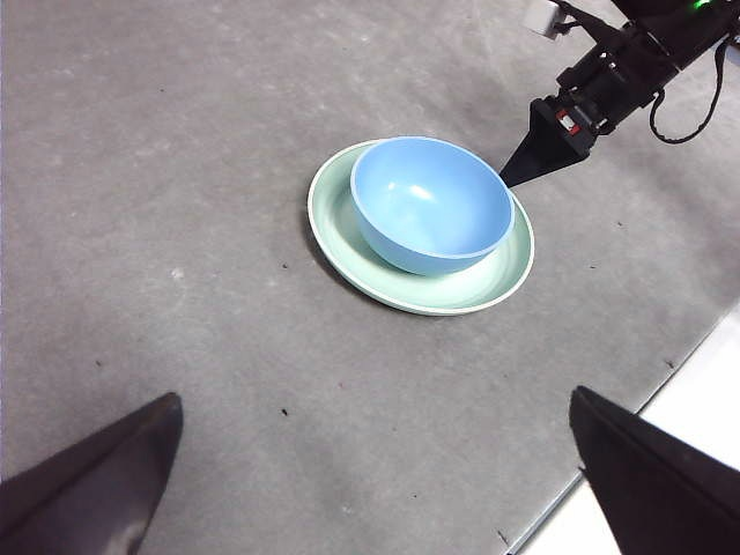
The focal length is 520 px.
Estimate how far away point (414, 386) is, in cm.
37.9
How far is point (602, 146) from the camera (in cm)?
62.0
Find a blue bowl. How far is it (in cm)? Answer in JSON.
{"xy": [433, 205], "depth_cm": 47.8}
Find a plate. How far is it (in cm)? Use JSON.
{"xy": [466, 291], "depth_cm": 43.2}
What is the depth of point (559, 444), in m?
0.376
